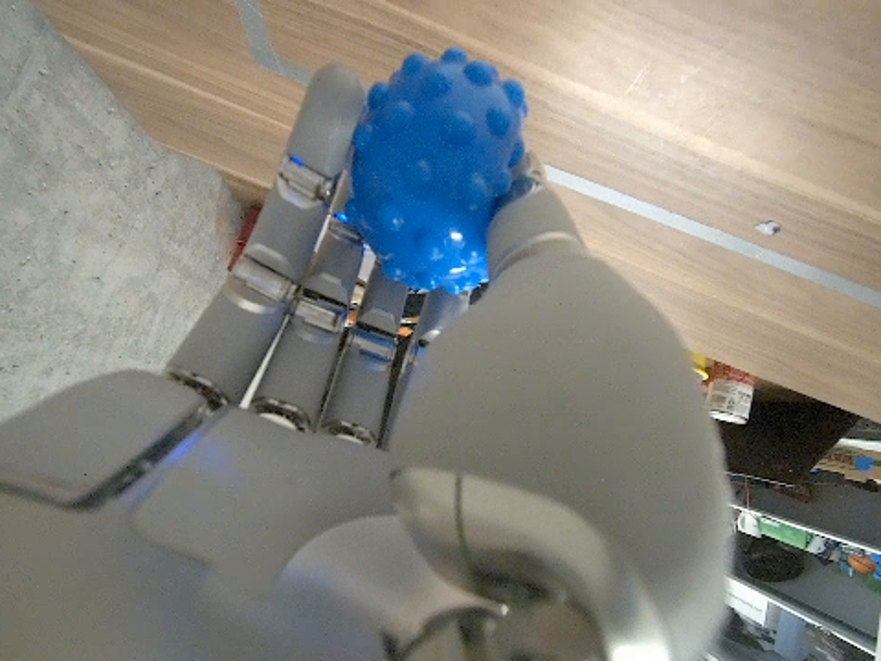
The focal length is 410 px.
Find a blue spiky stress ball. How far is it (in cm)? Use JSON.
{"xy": [439, 144], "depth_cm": 10.2}
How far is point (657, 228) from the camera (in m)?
0.361
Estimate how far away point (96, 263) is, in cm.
53.6
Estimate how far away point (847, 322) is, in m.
0.400
